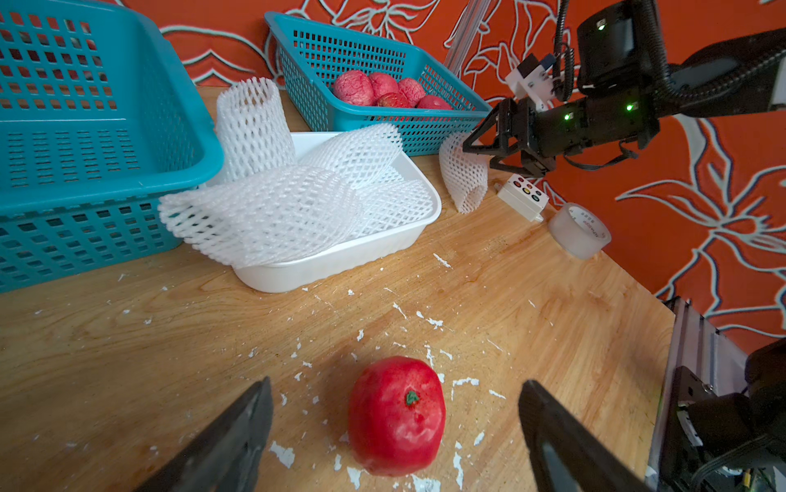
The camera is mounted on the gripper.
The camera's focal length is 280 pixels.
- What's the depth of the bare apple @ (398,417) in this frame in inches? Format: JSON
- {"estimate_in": 6.8}
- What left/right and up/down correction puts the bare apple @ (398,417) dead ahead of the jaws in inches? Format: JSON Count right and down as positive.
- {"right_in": 0.0, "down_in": 3.3}
